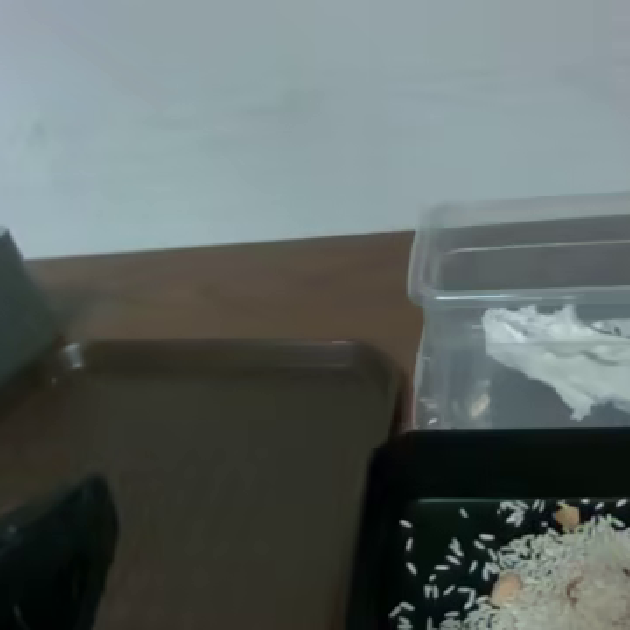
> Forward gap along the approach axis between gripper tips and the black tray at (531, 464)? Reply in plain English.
Around 0.159 m forward.
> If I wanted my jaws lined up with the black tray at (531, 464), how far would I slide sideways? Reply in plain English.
Should be 0.074 m right.
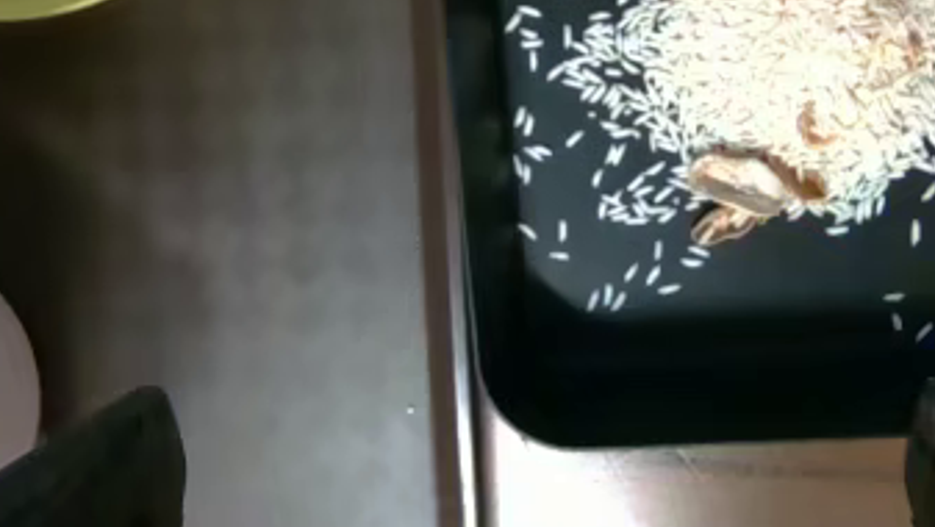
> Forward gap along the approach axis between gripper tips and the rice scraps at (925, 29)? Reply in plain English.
Around 0.168 m forward.
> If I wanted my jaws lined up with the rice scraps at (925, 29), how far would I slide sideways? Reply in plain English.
Should be 0.109 m right.
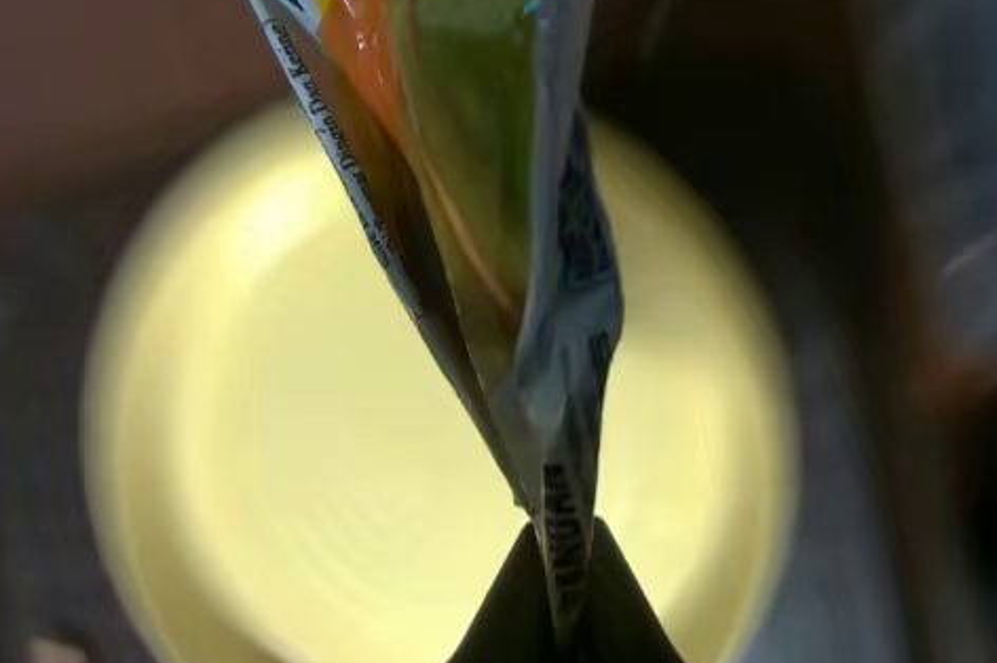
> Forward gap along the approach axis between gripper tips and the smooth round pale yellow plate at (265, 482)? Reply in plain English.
Around 0.085 m forward.
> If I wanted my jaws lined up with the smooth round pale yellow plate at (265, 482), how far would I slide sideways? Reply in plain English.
Should be 0.081 m left.
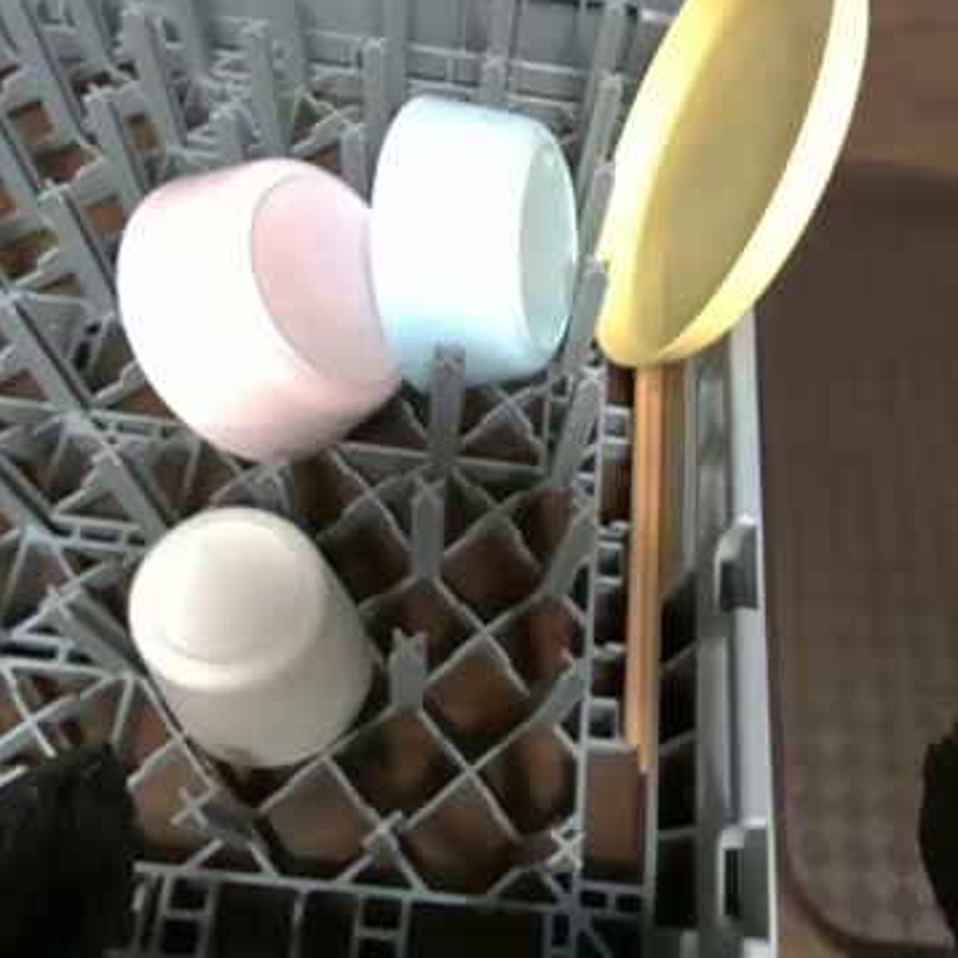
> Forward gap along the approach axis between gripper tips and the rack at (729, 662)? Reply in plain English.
Around 0.166 m forward.
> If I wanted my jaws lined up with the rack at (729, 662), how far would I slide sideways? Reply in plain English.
Should be 0.073 m right.
